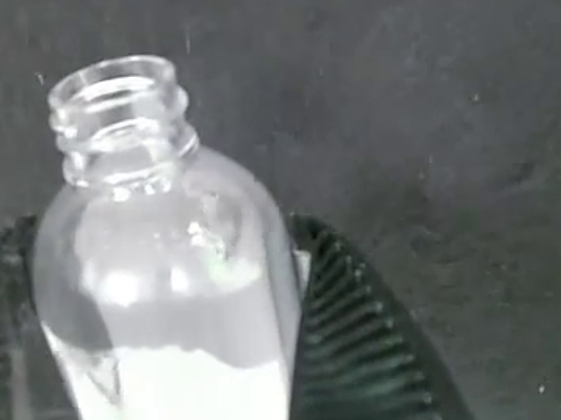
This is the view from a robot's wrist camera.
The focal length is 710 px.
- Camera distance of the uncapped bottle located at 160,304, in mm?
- About 112 mm.
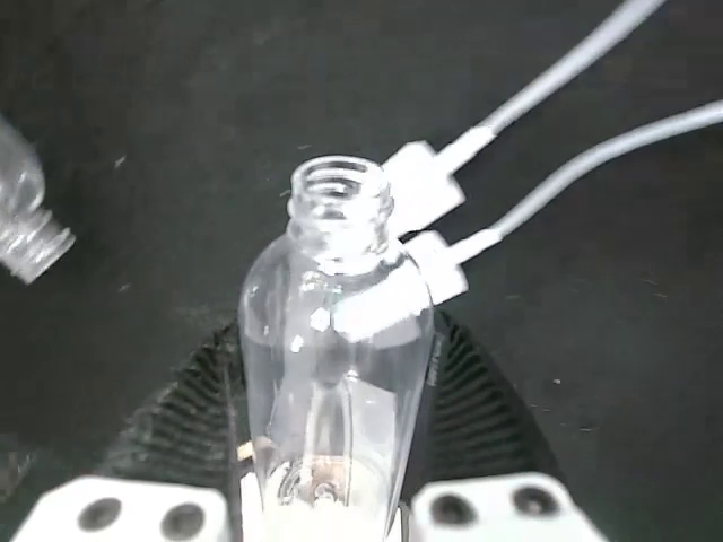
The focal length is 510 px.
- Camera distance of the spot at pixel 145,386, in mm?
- About 211 mm.
